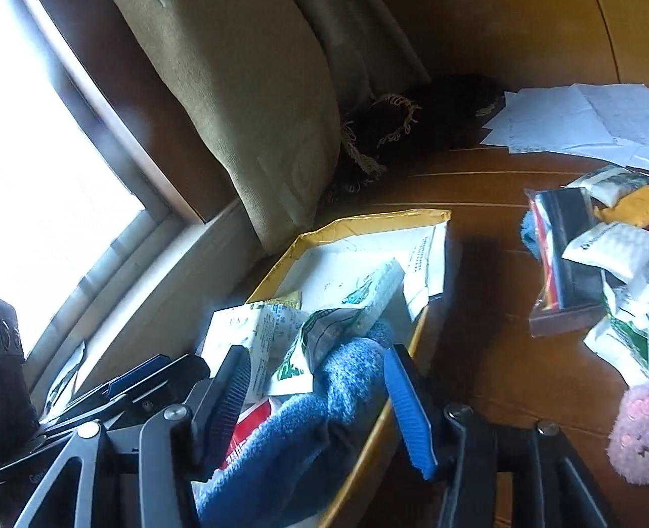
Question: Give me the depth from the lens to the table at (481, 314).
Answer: 20.7 cm

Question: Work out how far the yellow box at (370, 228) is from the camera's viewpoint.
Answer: 29.6 cm

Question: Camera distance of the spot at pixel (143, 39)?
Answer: 25.1 cm

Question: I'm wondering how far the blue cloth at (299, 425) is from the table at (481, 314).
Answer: 15.0 cm

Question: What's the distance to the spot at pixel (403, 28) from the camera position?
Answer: 47.2 cm

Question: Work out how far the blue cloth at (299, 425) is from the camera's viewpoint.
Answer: 14.5 cm

